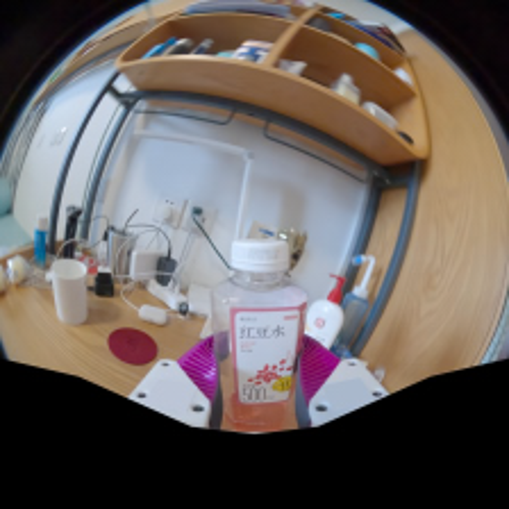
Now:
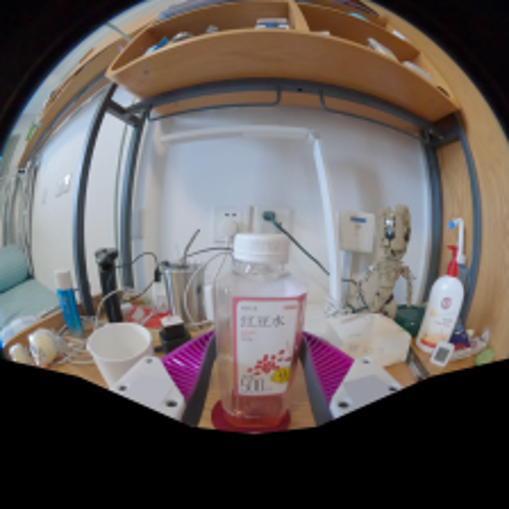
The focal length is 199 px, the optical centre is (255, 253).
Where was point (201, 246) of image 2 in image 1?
[140, 221]
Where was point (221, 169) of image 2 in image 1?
[174, 164]
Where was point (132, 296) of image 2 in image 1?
[84, 247]
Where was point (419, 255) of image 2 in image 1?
[328, 278]
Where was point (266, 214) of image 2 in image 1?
[196, 209]
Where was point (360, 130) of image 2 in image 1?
[303, 158]
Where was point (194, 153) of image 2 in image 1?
[159, 145]
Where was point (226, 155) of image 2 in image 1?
[181, 154]
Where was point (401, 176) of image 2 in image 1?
[329, 205]
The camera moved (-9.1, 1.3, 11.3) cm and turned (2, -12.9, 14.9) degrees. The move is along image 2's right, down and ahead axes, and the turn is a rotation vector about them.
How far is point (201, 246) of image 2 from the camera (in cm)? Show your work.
In image 1: (140, 221)
Lens distortion: too large to triangulate
Depth by eye ≈ 45.3 cm
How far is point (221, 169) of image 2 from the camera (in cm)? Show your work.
In image 1: (174, 164)
Lens distortion: too large to triangulate
Depth by eye ≈ 42.6 cm
